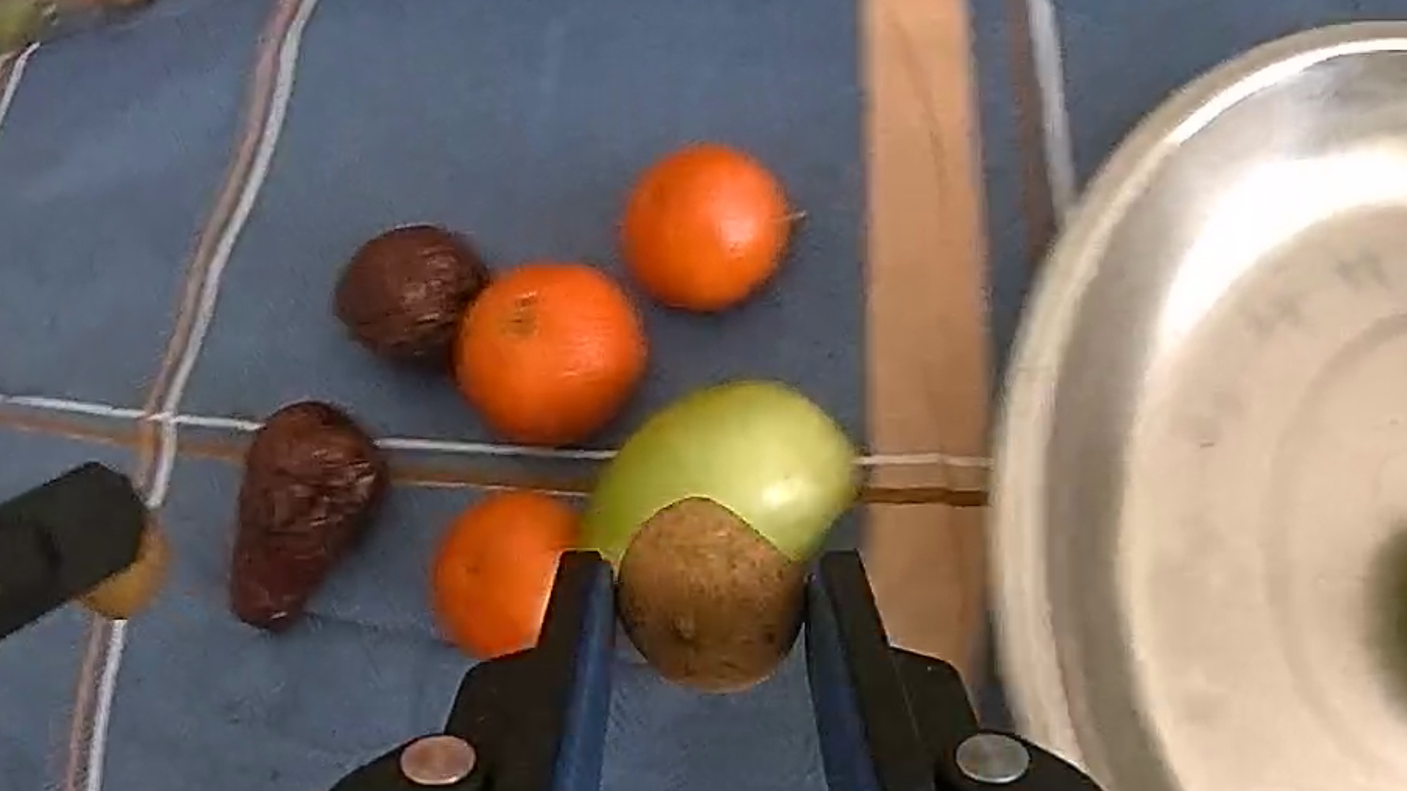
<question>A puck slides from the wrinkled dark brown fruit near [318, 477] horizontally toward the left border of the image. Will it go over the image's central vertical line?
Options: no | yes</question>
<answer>no</answer>
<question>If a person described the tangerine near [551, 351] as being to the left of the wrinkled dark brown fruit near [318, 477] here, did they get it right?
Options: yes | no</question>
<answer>no</answer>
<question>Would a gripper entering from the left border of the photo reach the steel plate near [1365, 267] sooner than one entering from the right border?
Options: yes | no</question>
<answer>no</answer>
